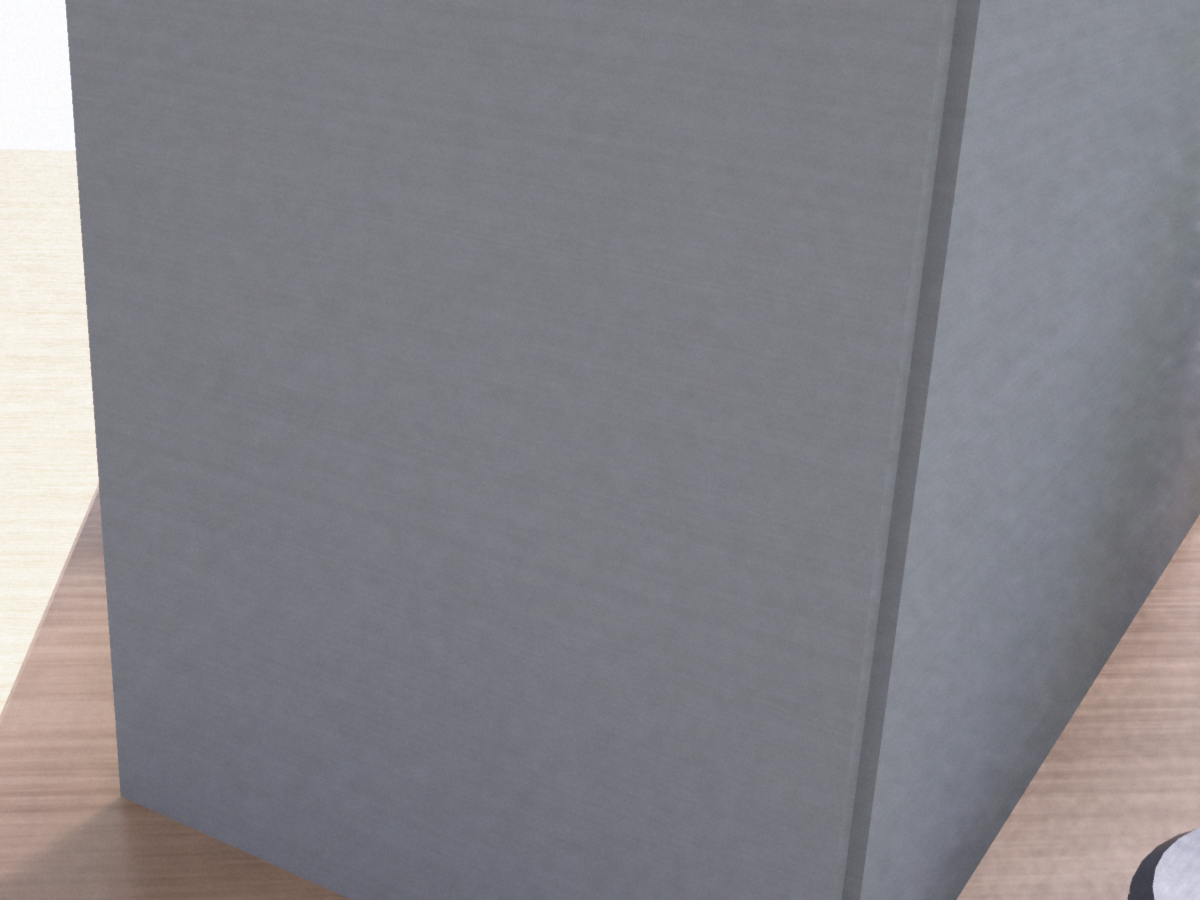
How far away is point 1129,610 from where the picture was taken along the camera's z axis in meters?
0.50

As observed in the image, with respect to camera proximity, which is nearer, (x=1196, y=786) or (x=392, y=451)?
(x=392, y=451)

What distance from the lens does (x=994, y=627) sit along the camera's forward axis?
345 mm

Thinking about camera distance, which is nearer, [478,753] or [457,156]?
[457,156]

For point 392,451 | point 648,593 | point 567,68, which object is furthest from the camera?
point 392,451

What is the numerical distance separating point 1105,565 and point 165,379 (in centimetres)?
25.7

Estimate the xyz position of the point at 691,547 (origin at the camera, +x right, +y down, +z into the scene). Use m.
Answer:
(0.016, 0.017, 0.290)

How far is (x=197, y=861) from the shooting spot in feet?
1.23

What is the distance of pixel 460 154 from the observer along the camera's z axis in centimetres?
29.0

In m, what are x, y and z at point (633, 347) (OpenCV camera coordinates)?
(0.006, -0.018, 0.283)

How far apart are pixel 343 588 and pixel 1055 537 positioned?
0.17m

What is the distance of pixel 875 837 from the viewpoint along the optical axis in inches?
11.81

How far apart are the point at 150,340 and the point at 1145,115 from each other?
0.726ft

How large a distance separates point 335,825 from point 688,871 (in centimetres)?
9.0

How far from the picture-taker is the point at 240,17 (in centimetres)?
30.6

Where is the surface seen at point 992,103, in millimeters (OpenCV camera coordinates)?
(62, -55, 257)

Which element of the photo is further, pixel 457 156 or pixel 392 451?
pixel 392 451

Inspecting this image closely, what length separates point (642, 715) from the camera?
30.7 centimetres

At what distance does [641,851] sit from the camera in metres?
0.32

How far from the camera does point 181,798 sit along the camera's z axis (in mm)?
386

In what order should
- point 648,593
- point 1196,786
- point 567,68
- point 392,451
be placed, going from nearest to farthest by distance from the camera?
point 567,68 < point 648,593 < point 392,451 < point 1196,786

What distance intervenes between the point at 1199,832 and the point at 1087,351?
0.348ft

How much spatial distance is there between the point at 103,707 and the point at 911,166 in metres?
0.28
